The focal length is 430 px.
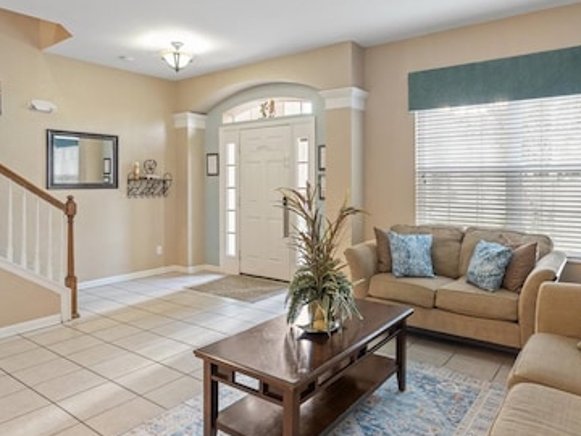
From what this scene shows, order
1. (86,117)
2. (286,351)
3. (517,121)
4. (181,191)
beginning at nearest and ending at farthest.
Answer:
(286,351), (517,121), (86,117), (181,191)

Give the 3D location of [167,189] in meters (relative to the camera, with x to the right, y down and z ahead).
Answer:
(-1.82, -0.44, 6.56)

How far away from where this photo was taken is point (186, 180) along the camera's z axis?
256 inches

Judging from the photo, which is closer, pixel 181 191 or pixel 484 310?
pixel 484 310

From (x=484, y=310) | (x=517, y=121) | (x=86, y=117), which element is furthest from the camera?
(x=86, y=117)

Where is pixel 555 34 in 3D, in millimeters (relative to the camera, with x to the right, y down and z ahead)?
(2347, -1619, 3546)

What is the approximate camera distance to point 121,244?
6.03 meters

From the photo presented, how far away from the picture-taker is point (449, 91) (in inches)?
162

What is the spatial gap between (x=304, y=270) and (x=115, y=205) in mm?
4357

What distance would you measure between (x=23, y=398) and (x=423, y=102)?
4073mm

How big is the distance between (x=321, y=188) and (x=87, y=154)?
2993mm

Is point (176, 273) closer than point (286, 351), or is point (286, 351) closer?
point (286, 351)

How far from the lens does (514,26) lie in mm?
3755

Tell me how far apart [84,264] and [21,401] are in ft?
9.85

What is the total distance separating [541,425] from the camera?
149cm

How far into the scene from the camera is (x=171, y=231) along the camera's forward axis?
6664mm

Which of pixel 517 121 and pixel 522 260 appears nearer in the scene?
pixel 522 260

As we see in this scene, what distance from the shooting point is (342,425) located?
2.41 metres

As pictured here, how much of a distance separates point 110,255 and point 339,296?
448 cm

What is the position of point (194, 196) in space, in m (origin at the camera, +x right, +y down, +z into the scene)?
(-1.42, -0.34, 6.58)

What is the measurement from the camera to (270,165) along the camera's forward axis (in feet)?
19.1

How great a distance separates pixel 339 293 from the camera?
7.46 feet

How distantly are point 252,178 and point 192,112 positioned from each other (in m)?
1.42
